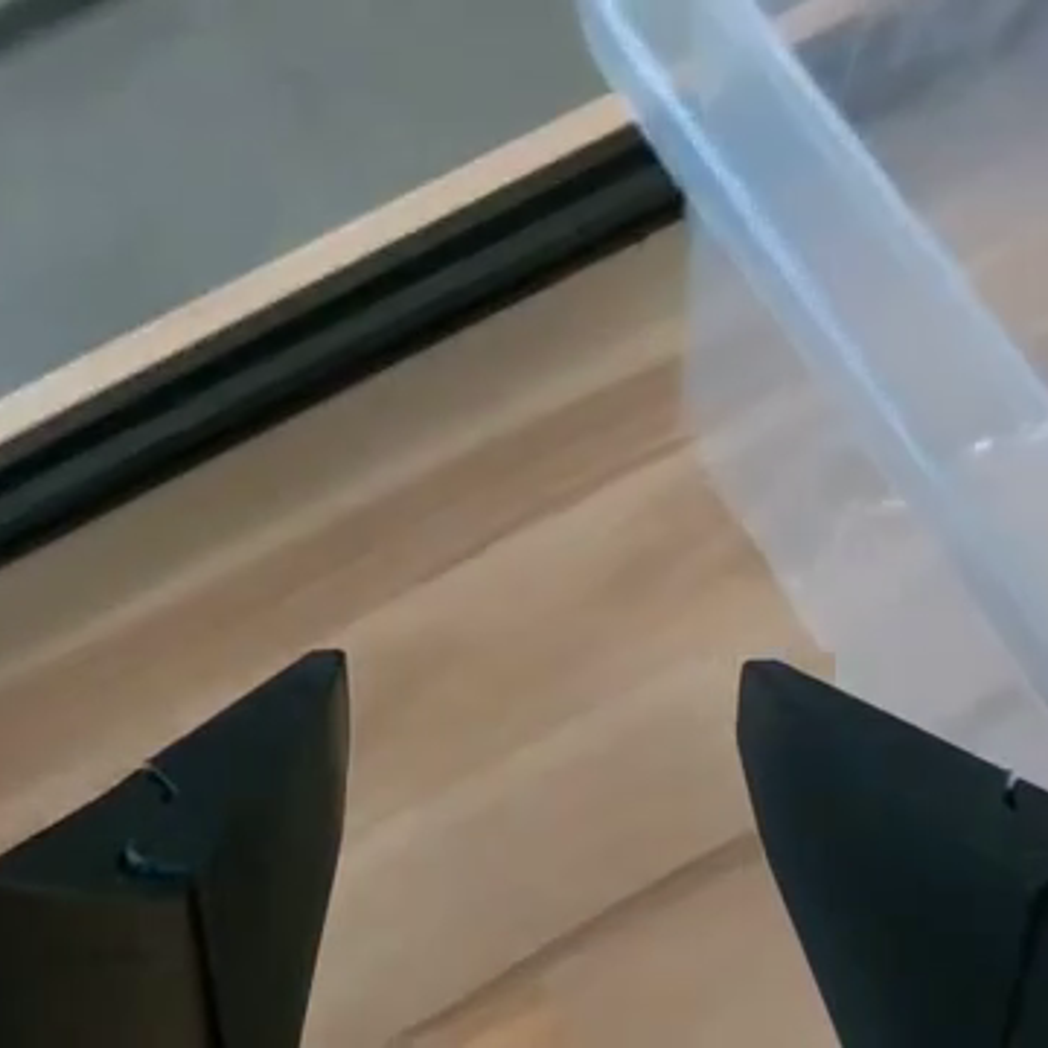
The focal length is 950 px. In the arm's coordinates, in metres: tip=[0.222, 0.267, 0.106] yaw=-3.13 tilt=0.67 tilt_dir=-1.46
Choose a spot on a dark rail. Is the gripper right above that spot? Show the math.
Dark rail: at (260, 379)
Where the gripper would land: (558, 771)
Error right in the image ≈ -0.075 m
Error up in the image ≈ 0.100 m
Image right, in the arm's axes = (cos(yaw), sin(yaw)) = (cos(-3.13), sin(-3.13)) = (-1.000, -0.012)
Image up, in the arm's axes = (-sin(yaw), cos(yaw)) = (0.012, -1.000)
Move = error right × image right + error up × image up = -0.075 × (-1.000, -0.012) + 0.100 × (0.012, -1.000) = (0.076, -0.099) m
Target = tip + move = (0.222, 0.267) + (0.076, -0.099) = (0.298, 0.168) m
Length of the move = √(0.076² + (-0.099)²) = 0.125 m
Lined up (within 0.02 m)? 0.125 ≥ 0.02, so no
